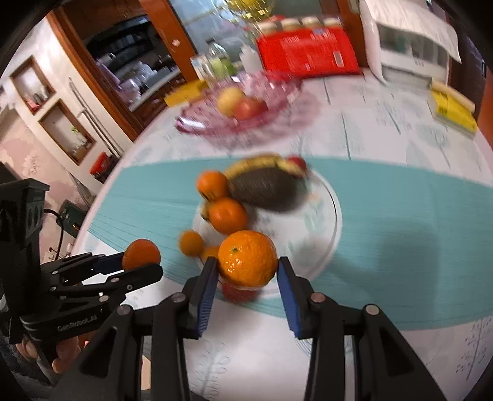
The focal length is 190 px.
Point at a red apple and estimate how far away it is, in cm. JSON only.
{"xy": [249, 107], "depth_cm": 31.5}
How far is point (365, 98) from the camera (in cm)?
31.5
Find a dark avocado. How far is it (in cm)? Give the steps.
Pixel: (269, 188)
Edge pixels: (260, 207), (271, 167)
Span in pixels = √((271 - 260)² + (207 - 167)²) = 41 px
Physical span ≈ 4.7 cm
Depth = focal length × physical span / span in pixels = 190 × 4.7 / 41 = 21.8 cm
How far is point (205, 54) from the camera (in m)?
0.57
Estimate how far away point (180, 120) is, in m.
0.35
